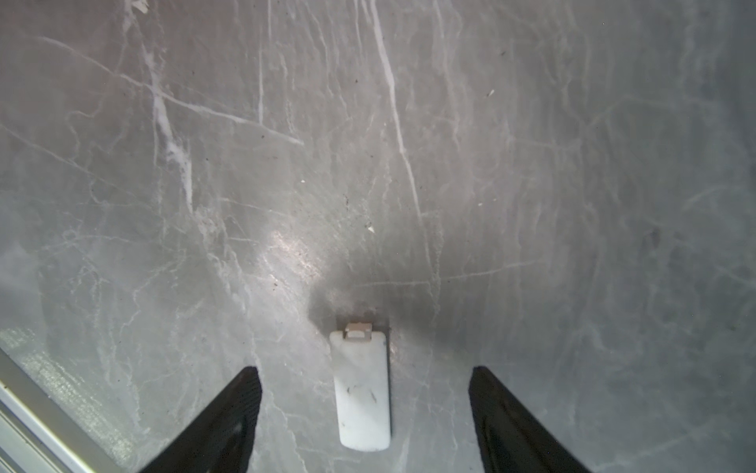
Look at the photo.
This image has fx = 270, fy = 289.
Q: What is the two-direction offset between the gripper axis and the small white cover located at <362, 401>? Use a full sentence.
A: The alignment correction needed for the small white cover located at <362, 401> in the tool frame is 0.002 m left and 0.034 m down.
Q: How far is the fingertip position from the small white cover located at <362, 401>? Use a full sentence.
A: The small white cover located at <362, 401> is located 0.036 m from the end effector's fingertips.
